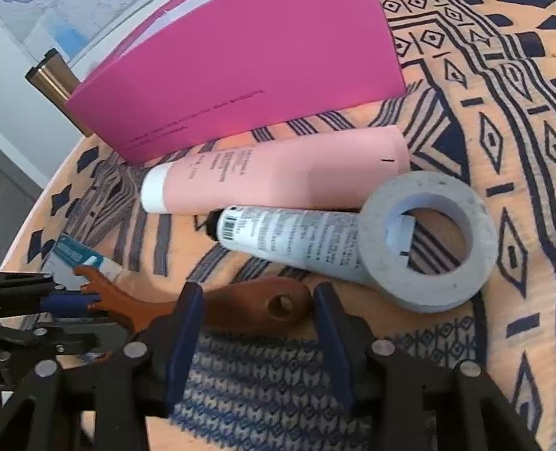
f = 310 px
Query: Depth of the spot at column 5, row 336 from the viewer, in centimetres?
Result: Approximately 9.7cm.
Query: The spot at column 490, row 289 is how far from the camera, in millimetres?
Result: Its depth is about 94mm.
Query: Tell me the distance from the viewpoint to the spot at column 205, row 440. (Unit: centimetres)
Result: About 11.0cm from the camera.
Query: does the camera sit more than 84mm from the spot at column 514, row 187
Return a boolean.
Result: true
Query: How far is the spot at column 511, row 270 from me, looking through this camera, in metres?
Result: Looks like 0.092m.
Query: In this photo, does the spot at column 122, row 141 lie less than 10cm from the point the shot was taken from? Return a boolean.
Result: false
